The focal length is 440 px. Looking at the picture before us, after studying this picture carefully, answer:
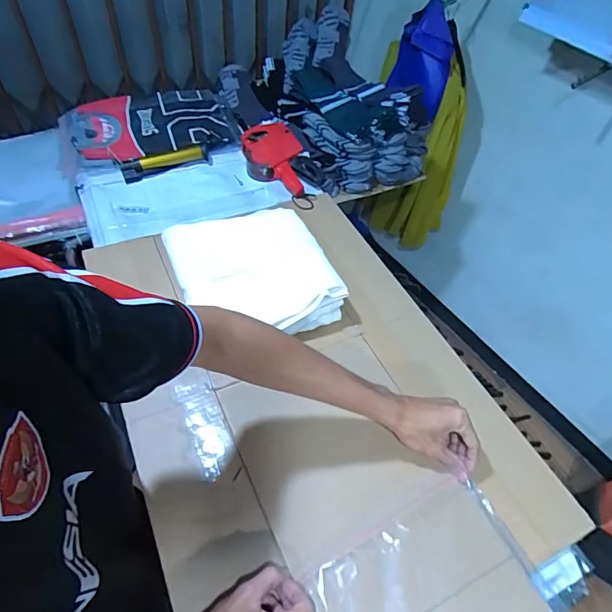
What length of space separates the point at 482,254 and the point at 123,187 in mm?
1495

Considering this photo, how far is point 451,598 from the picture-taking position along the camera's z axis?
50.1 cm

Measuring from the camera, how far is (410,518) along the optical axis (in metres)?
0.546

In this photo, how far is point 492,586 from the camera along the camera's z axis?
0.512m

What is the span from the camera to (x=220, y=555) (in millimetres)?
519

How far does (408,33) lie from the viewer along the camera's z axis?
145.6cm

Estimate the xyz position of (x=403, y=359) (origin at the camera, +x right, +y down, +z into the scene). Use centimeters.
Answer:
(15.7, 8.6, 71.2)

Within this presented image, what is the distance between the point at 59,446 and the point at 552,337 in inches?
72.95

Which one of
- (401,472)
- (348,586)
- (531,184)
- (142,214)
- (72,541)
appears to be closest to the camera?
(72,541)

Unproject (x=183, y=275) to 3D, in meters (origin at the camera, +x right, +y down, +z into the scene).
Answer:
(-0.204, -0.051, 0.736)

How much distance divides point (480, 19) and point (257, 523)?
1795mm

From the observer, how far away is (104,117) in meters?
1.041

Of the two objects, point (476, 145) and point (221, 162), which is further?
point (476, 145)

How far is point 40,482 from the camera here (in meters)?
0.293

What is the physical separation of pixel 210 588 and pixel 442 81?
5.090 ft

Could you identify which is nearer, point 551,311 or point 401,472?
point 401,472

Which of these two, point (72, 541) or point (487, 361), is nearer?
point (72, 541)

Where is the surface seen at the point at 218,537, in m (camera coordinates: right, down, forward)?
(-0.105, 0.278, 0.531)

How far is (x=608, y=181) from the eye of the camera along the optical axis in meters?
1.494

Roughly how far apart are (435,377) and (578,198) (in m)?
1.310

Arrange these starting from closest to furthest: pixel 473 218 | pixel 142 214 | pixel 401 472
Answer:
1. pixel 401 472
2. pixel 142 214
3. pixel 473 218

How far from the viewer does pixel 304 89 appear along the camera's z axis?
1.320 m

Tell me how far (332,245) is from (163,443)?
47.8 cm
